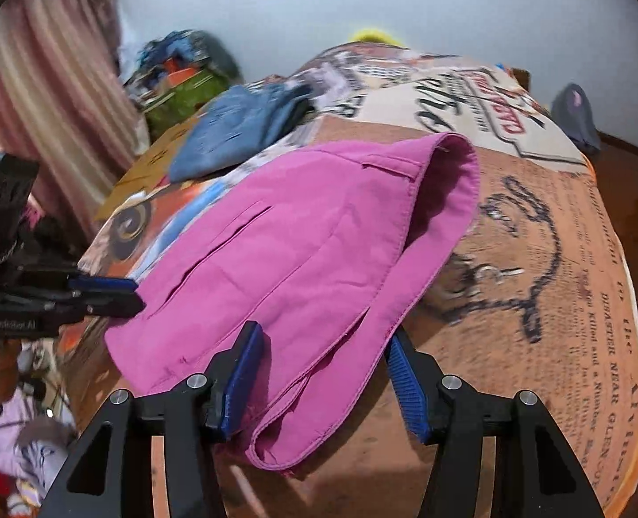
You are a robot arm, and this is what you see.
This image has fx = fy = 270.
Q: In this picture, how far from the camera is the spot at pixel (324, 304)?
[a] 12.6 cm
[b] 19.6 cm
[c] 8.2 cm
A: [a] 12.6 cm
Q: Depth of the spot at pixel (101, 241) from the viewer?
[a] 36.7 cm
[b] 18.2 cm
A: [a] 36.7 cm
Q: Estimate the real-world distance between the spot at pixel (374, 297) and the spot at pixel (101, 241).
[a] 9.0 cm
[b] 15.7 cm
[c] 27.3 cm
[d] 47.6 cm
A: [d] 47.6 cm
